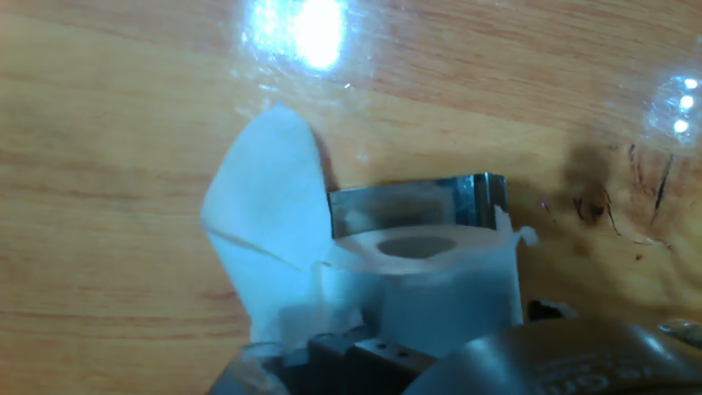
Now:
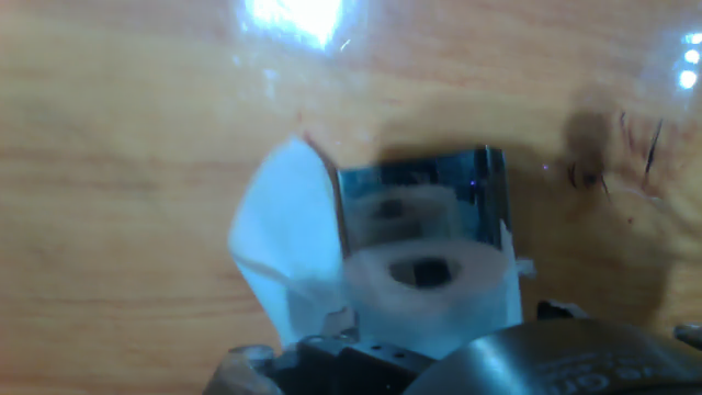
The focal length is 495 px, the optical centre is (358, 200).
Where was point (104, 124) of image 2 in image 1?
[92, 130]
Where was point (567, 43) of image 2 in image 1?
[575, 73]
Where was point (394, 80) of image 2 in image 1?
[396, 101]
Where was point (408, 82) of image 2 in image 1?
[411, 104]
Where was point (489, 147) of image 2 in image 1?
[489, 173]
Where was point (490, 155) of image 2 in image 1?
[490, 179]
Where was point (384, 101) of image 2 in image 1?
[385, 122]
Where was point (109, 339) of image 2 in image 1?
[77, 361]
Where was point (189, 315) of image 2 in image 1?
[165, 339]
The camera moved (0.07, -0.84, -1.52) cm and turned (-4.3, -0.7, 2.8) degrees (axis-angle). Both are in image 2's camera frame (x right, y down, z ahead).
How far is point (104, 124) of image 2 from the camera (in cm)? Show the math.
Match in image 1: (92, 130)
Lens distortion: small
With the camera's turn undone = (92, 130) rotated by (4.3, 0.7, -2.8) degrees = (92, 105)
Shift in y = 105 − 124 = -19 px
Pixels from centre = 105 − 200 = -95 px
Depth = (focal length × move down − pixels from centre × move ahead) / shift = (495 × (-0.84) − (-95) × (-1.52)) / (-19) = (-415.8 − 144.4) / (-19) = -560.2 / (-19) = 29.5 cm
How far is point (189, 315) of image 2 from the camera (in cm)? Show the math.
Match in image 1: (165, 339)
Lens distortion: small
With the camera's turn undone = (165, 339) rotated by (4.3, 0.7, -2.8) degrees = (181, 308)
Shift in x = 181 − 189 = -8 px, too small to triangulate
Depth by eye ≈ 33.4 cm
